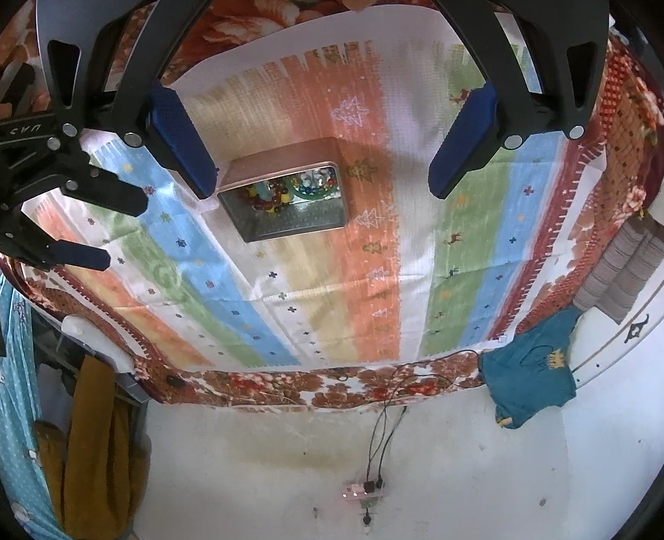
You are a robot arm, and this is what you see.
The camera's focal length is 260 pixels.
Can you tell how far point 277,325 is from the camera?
roughly 62.2 centimetres

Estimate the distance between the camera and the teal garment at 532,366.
roughly 71.0 centimetres

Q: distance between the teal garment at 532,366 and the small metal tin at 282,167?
roughly 102.1 centimetres

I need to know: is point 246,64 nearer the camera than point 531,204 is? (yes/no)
yes

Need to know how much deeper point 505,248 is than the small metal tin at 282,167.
roughly 16.1 centimetres

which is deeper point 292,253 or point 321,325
point 321,325

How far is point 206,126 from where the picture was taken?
roughly 25.8 centimetres

